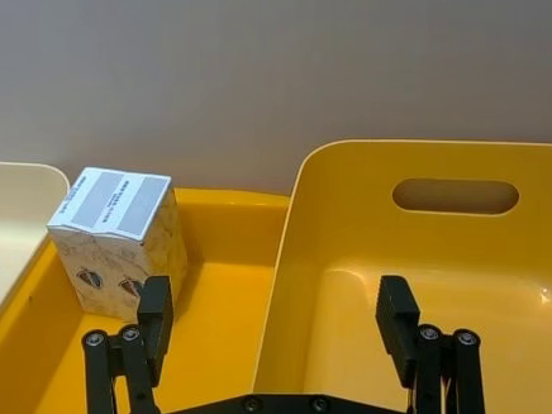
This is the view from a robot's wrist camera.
Q: Point to a deep yellow tub, then give the depth in cm.
A: column 547, row 270, 36.9 cm
Q: camera to the point at column 356, row 371 distance pls
I need it in cm.
A: 34.0 cm
Q: Depth of the point at column 328, row 184 from the viewer? I need it in cm.
A: 34.6 cm
